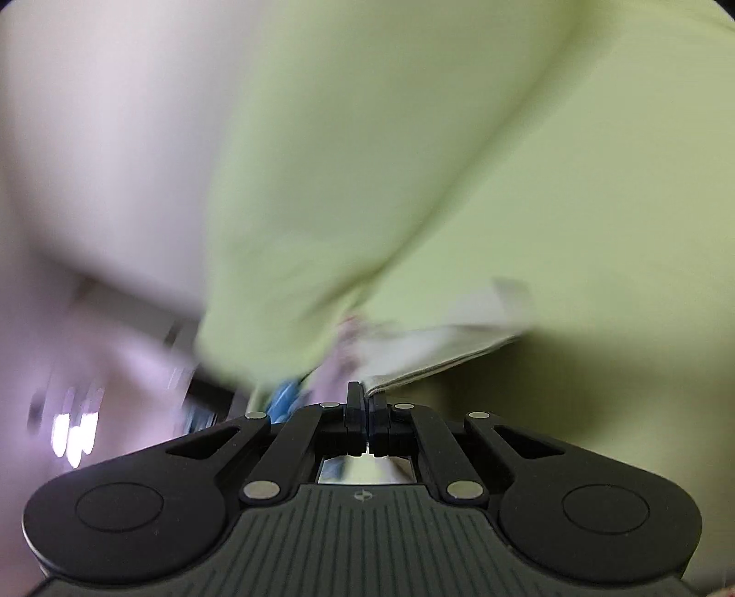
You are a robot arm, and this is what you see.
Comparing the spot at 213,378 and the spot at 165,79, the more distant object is the spot at 213,378.
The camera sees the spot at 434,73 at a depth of 40.3 centimeters.
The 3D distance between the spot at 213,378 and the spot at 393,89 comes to 237.2 centimeters.
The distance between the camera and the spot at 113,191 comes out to 114.2 centimeters.
